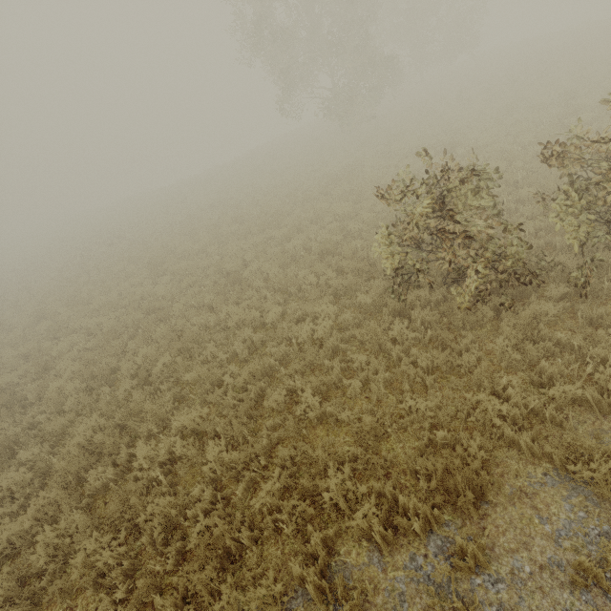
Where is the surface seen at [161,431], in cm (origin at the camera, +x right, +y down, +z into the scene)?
(-312, 275, 664)

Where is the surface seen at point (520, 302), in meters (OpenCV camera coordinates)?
(4.32, -0.07, 6.12)

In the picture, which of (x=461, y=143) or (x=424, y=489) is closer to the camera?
(x=424, y=489)

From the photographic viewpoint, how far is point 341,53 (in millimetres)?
19781

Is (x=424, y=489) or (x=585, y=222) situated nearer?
(x=424, y=489)

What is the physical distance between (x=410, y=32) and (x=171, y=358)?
34.4m

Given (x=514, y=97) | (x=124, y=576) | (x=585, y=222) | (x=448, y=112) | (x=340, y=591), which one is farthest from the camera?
(x=448, y=112)

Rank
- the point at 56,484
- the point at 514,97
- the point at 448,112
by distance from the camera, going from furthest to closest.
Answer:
the point at 448,112 > the point at 514,97 > the point at 56,484

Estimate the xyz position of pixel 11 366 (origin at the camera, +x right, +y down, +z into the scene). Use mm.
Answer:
(-10720, 2214, 11156)

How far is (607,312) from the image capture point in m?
5.05

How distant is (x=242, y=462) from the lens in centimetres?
495

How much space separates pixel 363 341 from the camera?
6516mm

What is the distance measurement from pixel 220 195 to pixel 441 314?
20304mm

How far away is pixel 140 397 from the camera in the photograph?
682 centimetres

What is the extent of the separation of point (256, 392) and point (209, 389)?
49.9 inches

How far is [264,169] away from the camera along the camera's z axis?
25469mm

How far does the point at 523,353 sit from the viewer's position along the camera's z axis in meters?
5.04

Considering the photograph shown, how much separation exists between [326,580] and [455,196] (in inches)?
249

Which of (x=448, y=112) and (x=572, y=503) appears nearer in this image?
(x=572, y=503)

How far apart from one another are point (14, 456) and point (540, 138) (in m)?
19.2

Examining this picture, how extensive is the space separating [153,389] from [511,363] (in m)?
7.76

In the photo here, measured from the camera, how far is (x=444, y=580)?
10.8 ft
